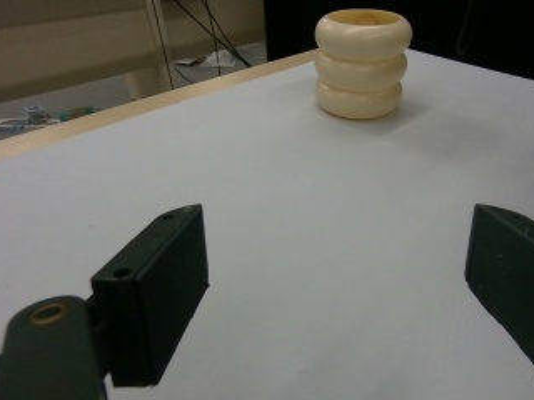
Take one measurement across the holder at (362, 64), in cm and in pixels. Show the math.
Physical size ≈ 9.9 cm
Opposite edges: (314, 61), (406, 66)
Apparent size = √((406 − 314)² + (66 − 61)²) = 92 px
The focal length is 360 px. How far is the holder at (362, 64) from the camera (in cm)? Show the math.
Distance = focal length × physical size / apparent size = 360 × 9.9 / 92 = 38.7 cm
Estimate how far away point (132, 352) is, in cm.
6.9
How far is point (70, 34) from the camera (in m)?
1.408
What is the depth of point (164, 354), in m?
0.076
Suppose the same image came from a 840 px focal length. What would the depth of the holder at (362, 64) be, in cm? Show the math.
Distance = focal length × physical size / apparent size = 840 × 9.9 / 92 = 90.4 cm
